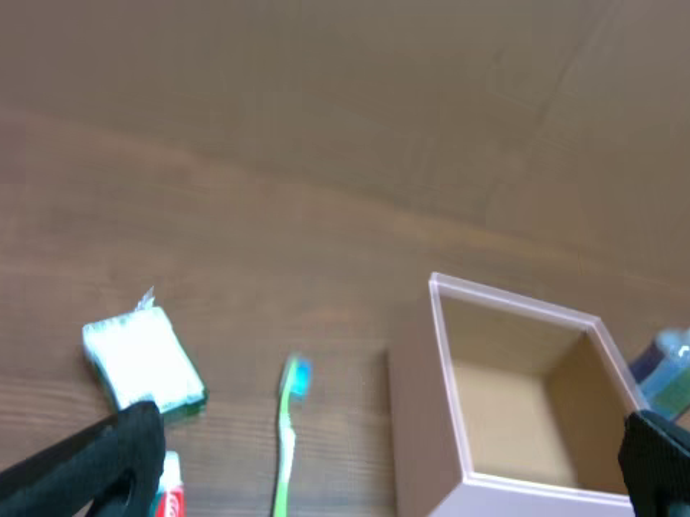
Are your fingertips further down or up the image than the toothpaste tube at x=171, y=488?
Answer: up
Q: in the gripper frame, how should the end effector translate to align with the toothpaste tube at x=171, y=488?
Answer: 5.4in left, 7.2in down
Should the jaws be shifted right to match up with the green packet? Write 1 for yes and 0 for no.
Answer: 0
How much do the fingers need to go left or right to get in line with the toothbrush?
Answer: 3.3in left
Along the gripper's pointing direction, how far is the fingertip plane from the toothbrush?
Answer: 9.5in
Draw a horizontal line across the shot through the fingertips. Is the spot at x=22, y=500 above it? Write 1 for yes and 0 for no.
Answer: 0
